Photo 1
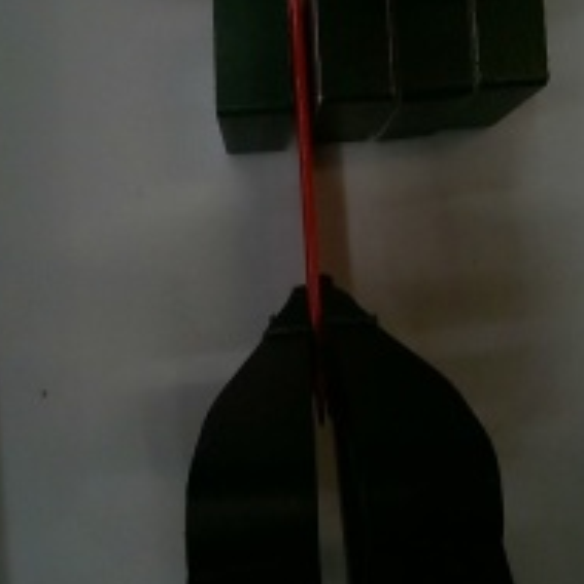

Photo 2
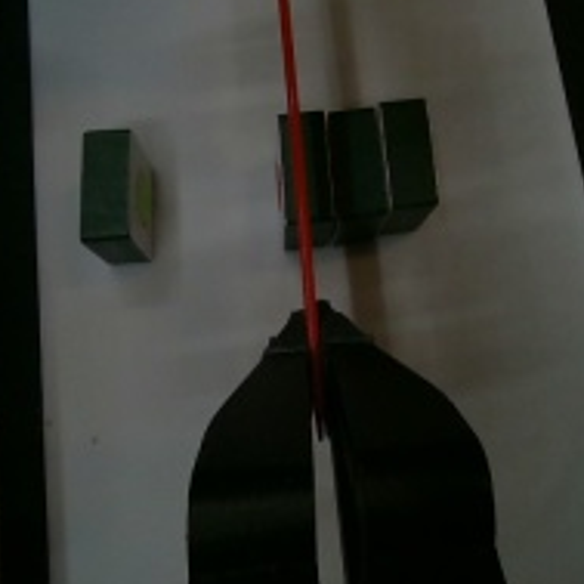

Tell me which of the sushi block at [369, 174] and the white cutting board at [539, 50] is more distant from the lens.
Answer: The white cutting board, by depth.
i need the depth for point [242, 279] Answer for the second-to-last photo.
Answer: Roughly 14.4 centimetres from the viewpoint.
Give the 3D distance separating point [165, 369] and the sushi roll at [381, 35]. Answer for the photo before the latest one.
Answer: Looks like 9.3 centimetres.
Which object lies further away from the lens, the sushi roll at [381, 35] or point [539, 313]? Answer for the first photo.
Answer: The more distant is point [539, 313].
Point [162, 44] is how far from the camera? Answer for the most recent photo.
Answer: The camera is 23.7 centimetres from point [162, 44].
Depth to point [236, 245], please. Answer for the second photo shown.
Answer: I'd estimate 22.6 centimetres.
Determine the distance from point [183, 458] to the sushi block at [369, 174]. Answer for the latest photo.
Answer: Estimated: 12.3 centimetres.
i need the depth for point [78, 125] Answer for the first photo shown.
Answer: Depth: 14.2 centimetres.
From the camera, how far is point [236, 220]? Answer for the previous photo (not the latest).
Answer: Depth: 14.3 centimetres.
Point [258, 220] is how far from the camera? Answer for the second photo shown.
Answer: Estimated at 22.7 centimetres.
